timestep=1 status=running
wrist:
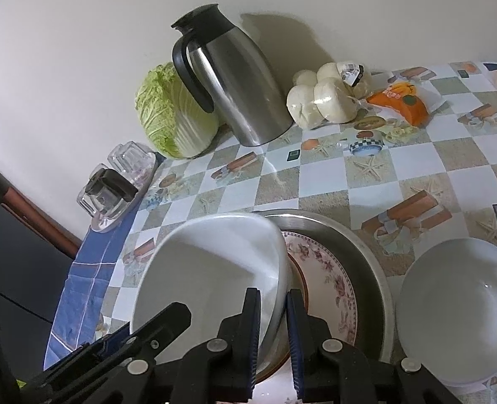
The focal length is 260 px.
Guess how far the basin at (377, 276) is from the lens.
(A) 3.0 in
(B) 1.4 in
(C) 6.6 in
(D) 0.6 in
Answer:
C
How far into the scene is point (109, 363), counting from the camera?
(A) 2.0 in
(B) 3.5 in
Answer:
B
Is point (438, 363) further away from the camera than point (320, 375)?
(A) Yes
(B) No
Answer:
A
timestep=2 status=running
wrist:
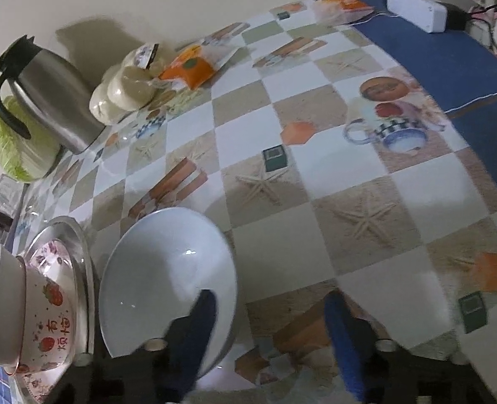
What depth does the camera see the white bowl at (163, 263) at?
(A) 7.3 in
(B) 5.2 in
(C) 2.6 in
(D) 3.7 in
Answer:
A
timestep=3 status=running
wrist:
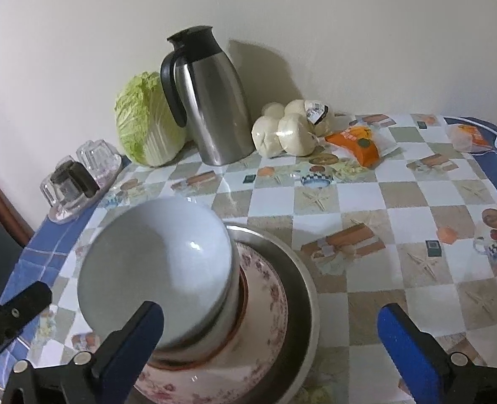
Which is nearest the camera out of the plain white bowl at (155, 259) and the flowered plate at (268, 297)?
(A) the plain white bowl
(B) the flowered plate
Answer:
A
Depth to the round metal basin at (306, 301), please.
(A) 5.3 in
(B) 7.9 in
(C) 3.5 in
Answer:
B
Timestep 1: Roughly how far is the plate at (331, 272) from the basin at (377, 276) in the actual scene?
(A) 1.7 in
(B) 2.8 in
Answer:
A
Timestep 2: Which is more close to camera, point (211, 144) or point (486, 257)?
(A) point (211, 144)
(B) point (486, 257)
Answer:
B
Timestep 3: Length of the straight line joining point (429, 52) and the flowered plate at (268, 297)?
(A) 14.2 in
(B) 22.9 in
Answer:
B
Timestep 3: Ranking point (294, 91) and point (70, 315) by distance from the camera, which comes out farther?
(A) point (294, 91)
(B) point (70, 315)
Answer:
A
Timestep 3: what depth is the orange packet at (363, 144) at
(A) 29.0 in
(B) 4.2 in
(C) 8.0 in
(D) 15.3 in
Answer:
D
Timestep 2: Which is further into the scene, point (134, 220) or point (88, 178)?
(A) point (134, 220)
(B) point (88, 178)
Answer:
B
